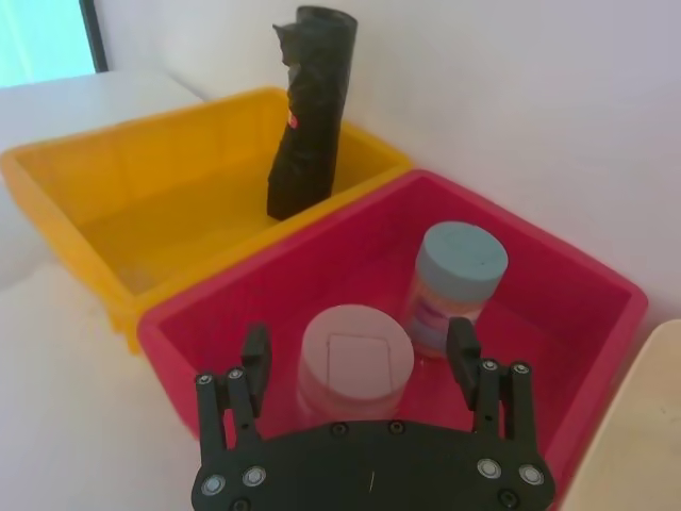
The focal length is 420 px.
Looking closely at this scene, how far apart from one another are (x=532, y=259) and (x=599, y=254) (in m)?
0.041

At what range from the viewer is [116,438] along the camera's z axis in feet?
0.735

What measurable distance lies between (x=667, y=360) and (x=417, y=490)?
0.229 meters

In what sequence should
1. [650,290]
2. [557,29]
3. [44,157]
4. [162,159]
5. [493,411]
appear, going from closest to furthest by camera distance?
1. [493,411]
2. [557,29]
3. [650,290]
4. [44,157]
5. [162,159]

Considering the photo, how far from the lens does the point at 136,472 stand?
0.213 m

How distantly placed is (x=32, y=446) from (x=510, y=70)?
0.349m

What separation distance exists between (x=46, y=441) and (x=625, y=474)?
321 millimetres

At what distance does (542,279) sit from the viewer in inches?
11.25

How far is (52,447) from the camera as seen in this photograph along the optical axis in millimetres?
218

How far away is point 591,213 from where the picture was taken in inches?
10.54

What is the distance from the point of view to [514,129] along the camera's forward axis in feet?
0.912

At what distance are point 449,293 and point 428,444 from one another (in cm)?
13.2

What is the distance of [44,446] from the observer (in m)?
0.218

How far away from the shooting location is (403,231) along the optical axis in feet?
1.118

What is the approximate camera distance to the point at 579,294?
0.271 meters

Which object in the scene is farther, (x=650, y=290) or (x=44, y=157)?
(x=44, y=157)

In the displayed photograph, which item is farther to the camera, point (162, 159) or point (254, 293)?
point (162, 159)

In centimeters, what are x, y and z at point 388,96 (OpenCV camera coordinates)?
(4.1, -12.8, 33.5)

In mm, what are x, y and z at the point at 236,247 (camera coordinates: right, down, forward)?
(-57, -5, 236)

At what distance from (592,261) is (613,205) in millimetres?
36

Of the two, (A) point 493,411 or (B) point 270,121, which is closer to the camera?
(A) point 493,411

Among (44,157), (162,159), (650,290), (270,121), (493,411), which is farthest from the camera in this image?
(270,121)

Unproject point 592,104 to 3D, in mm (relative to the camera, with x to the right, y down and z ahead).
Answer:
(148, -88, 241)
